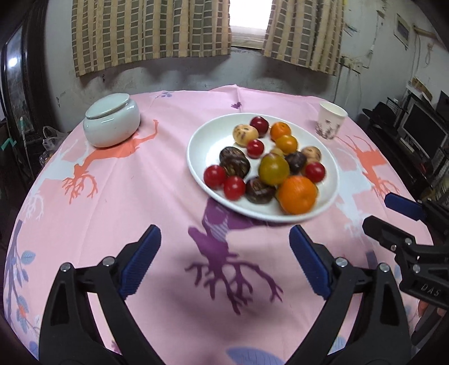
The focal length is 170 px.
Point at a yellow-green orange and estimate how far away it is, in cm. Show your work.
Pixel: (273, 168)
Edges: (264, 155), (281, 183)
Apparent size = sqrt((281 - 264)**2 + (183 - 155)**2) = 33 px
Real size ~ 3.9 cm
Depth = focal length * real size / apparent size = 170 * 3.9 / 33 = 20.1 cm
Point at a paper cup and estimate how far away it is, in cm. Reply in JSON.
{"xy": [331, 120], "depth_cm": 31.3}
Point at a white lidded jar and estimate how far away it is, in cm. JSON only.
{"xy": [111, 123], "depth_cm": 27.2}
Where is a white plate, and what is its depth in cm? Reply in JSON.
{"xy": [202, 134], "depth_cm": 29.7}
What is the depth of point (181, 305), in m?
0.140
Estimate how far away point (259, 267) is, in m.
0.172
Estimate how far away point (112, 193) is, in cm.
22.4
